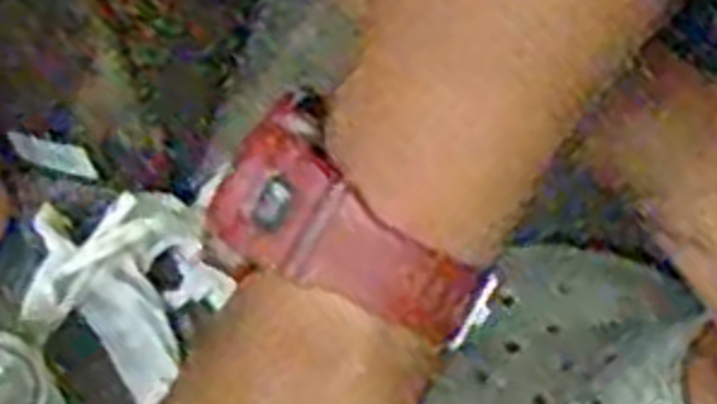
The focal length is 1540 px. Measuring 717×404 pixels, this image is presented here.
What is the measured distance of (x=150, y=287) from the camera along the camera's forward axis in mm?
748

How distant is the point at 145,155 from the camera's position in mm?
799

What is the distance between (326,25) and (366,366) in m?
0.45

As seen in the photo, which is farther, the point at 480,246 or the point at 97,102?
the point at 97,102

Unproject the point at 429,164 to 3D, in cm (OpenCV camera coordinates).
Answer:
(1.7, -0.9, 37.9)

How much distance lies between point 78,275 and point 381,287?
0.38m

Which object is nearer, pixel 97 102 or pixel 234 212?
pixel 234 212

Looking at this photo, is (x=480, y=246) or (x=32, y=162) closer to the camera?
(x=480, y=246)

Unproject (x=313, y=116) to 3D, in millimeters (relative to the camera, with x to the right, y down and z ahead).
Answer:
(-11, -22, 393)

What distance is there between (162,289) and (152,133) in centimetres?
8.8

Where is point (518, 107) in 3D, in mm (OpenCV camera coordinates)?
(39, -23, 377)

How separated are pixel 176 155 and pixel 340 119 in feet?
1.42

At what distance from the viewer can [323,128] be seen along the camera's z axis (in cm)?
38.8

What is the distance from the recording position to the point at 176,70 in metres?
0.79

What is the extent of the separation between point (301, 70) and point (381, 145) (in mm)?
443

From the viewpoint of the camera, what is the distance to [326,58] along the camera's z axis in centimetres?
82.4

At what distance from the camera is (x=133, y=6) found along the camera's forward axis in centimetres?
75.1

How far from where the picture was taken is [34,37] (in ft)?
2.40

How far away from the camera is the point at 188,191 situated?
0.81 metres

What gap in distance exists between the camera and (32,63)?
0.74m
